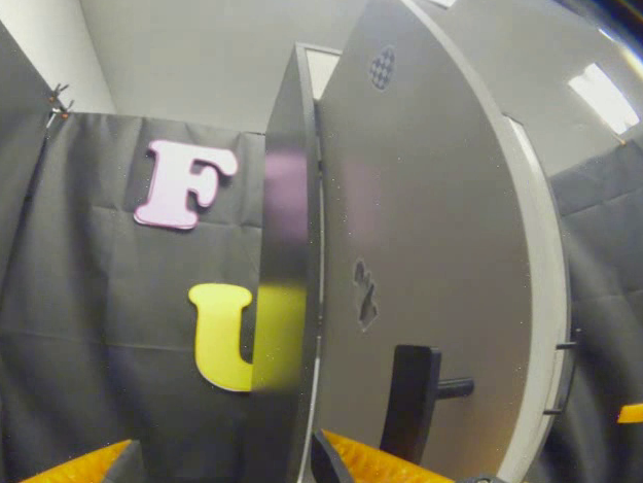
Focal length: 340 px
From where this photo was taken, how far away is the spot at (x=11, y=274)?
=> about 51 cm
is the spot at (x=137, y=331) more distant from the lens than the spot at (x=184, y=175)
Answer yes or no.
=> no
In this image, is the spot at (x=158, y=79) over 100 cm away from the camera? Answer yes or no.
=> yes
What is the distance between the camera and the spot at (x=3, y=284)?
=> about 49 cm
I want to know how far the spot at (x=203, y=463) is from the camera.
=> about 63 cm
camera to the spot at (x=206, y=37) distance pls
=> about 159 cm
